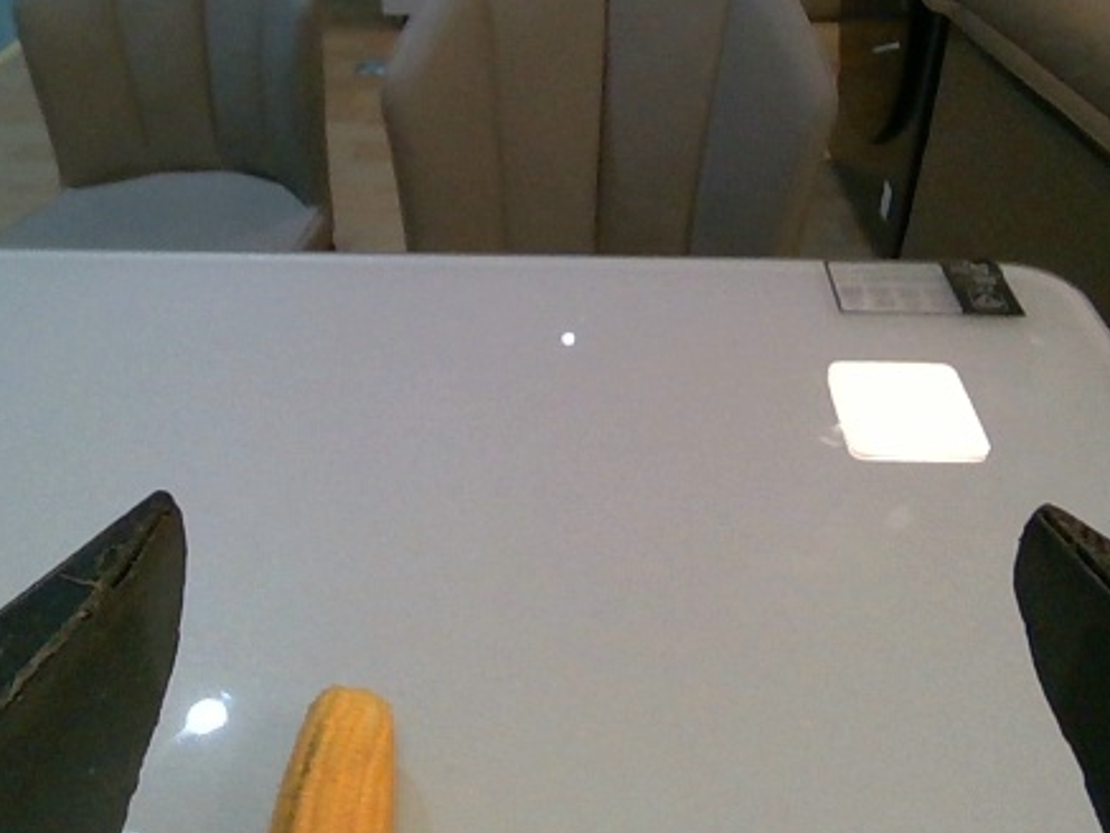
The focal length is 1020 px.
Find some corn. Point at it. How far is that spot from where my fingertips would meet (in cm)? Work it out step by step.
Where the fingertips would meet: at (595, 536), depth ≈ 10.0 cm
Corn: at (334, 801), depth ≈ 36.6 cm
Ahead = object depth − fingertip depth = 36.6 − 10.0 = 26.6 cm
Right of the fingertips ≈ -7.4 cm
Down from the fingertips ≈ 15.7 cm
Distance = √(ahead² + right² + down²) = √(26.6² + (-7.4)² + 15.7²) = 31.8 cm
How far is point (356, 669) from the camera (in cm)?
49.2
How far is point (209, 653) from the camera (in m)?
0.500
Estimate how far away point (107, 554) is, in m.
0.087
